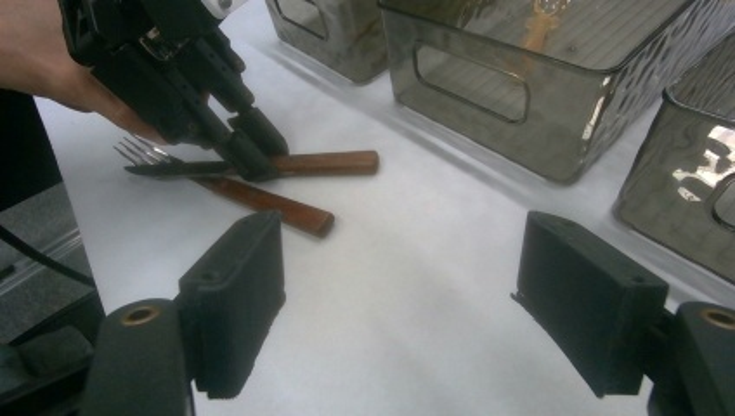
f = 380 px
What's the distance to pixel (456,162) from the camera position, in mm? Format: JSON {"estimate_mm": 249}
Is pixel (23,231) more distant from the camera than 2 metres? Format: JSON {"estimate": false}
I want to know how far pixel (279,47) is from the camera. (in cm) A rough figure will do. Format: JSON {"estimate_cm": 39}
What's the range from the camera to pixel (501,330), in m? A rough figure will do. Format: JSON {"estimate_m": 0.18}
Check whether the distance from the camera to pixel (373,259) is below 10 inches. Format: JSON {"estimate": true}
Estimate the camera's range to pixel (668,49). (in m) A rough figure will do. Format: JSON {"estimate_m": 0.20}
